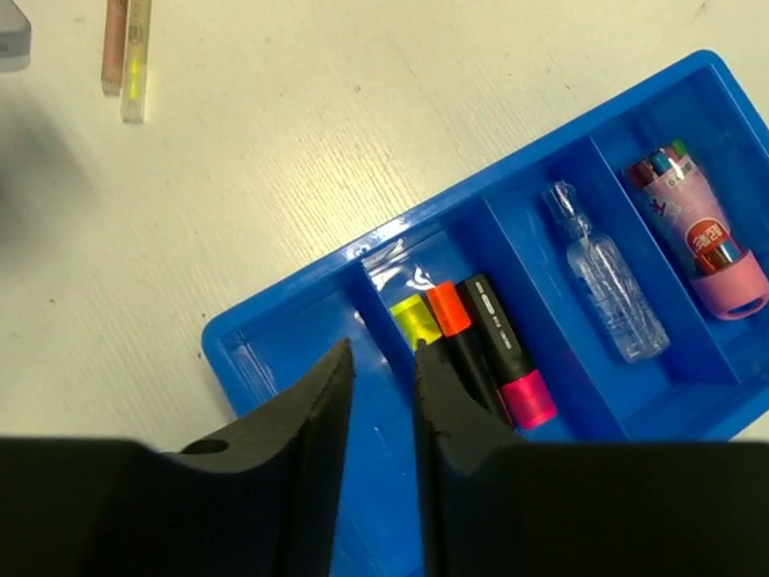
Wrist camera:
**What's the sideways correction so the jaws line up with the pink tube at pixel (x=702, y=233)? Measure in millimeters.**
right 203 mm

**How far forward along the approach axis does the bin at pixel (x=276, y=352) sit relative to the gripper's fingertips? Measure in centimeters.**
10.2 cm

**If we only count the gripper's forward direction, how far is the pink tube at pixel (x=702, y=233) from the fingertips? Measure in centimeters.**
17.2 cm

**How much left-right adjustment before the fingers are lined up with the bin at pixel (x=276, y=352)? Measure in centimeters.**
left 7.6 cm

